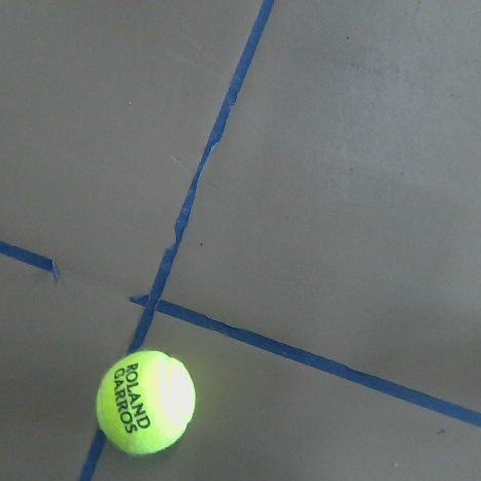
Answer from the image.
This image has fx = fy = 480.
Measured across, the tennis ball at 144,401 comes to 6.4 centimetres.
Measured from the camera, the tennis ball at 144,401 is 31.4 centimetres away.
